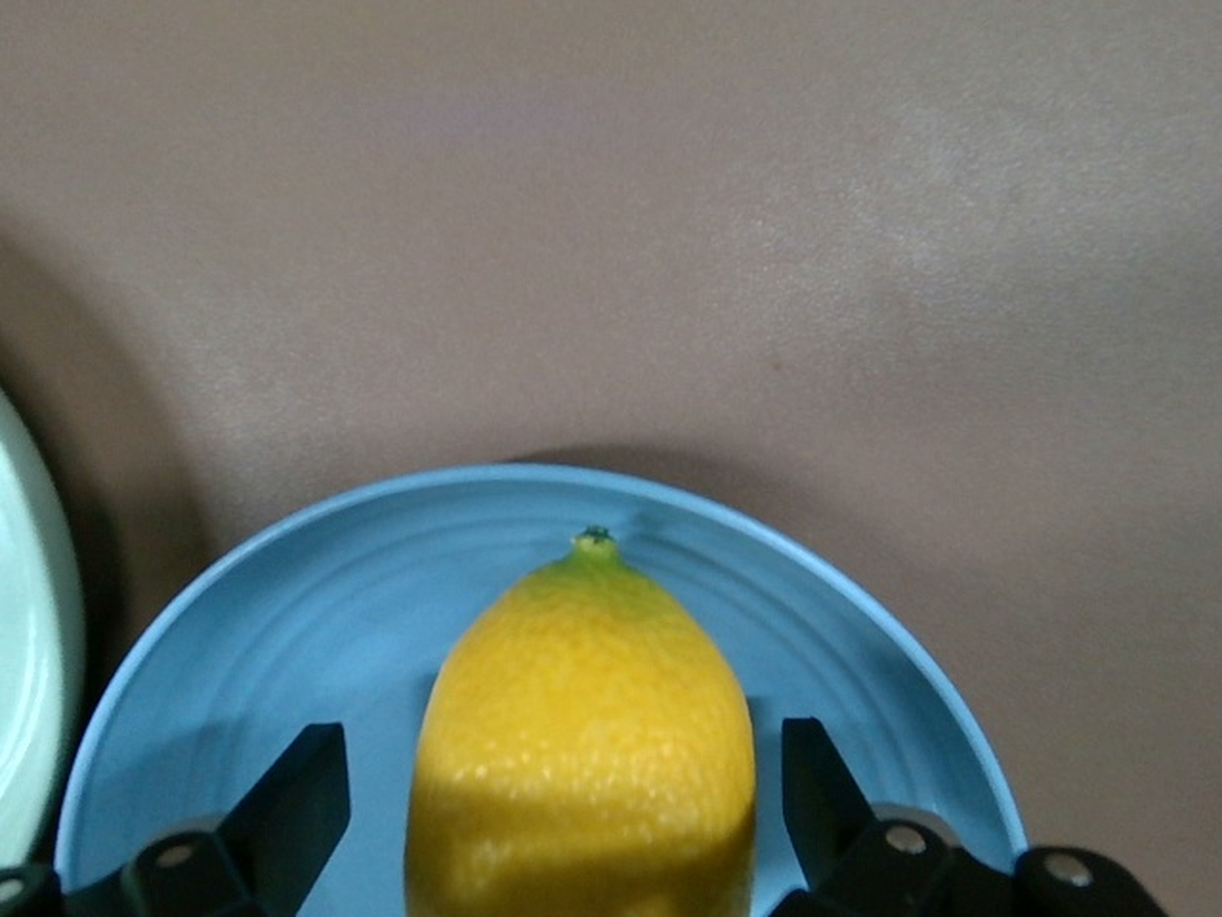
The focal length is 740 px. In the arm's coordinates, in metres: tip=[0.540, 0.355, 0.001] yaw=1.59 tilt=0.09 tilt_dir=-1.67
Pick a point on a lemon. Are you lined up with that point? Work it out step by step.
Lemon: pixel (583, 782)
Spot straight below the gripper: (569, 720)
Gap right in the image ≈ 0.011 m
Gap up in the image ≈ 0.020 m (as if seen from straight overhead; perspective puts the point's pixel below the landing spot)
Image right, in the arm's axes = (cos(yaw), sin(yaw)) = (cos(1.59), sin(1.59)) = (-0.019, 1.000)
Image up, in the arm's axes = (-sin(yaw), cos(yaw)) = (-1.000, -0.019)
Move = gap right × image right + gap up × image up = 0.011 × (-0.019, 1.000) + 0.020 × (-1.000, -0.019) = (-0.020, 0.011) m
New position = tip + move = (0.540, 0.355) + (-0.020, 0.011) = (0.520, 0.366) m
Length of the move = √((-0.020)² + 0.011²) = 0.023 m
Lined up (within 0.02 m)? 0.023 ≥ 0.02, so no
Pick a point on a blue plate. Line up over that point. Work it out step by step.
Blue plate: pixel (333, 616)
Spot straight below the gripper: (569, 720)
Gap right in the image ≈ -0.047 m
Gap up in the image ≈ 0.029 m
Image right, in the arm's axes = (cos(yaw), sin(yaw)) = (cos(1.59), sin(1.59)) = (-0.019, 1.000)
Image up, in the arm's axes = (-sin(yaw), cos(yaw)) = (-1.000, -0.019)
Move = gap right × image right + gap up × image up = -0.047 × (-0.019, 1.000) + 0.029 × (-1.000, -0.019) = (-0.028, -0.048) m
New position = tip + move = (0.540, 0.355) + (-0.028, -0.048) = (0.512, 0.307) m
Length of the move = √((-0.028)² + (-0.048)²) = 0.056 m
Lined up already (within 0.02 m)? 0.056 ≥ 0.02, so no
